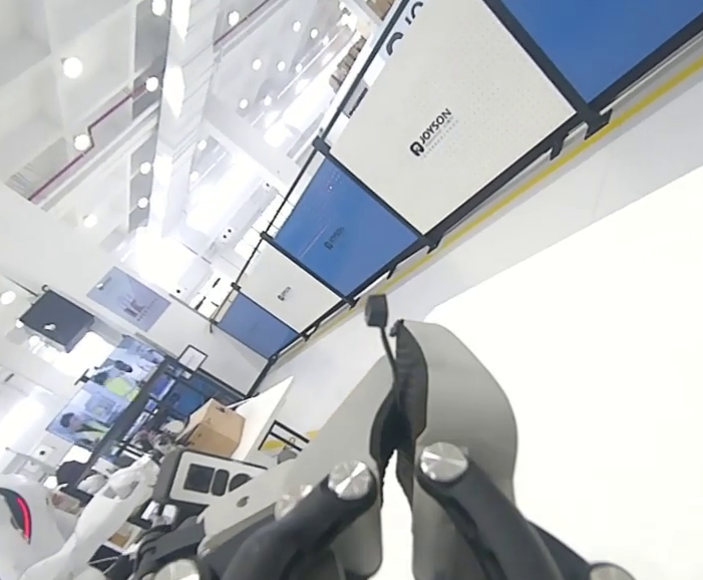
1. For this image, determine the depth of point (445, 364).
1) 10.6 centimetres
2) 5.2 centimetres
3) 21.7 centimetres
1) 10.6 centimetres
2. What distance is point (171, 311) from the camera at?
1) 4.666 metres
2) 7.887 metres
1) 4.666 metres
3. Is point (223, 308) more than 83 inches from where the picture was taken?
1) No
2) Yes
2) Yes
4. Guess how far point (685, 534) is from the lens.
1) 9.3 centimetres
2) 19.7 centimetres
2) 19.7 centimetres
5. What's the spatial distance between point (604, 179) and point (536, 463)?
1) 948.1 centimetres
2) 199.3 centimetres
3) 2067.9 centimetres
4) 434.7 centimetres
2) 199.3 centimetres
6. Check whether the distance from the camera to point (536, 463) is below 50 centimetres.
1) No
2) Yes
2) Yes
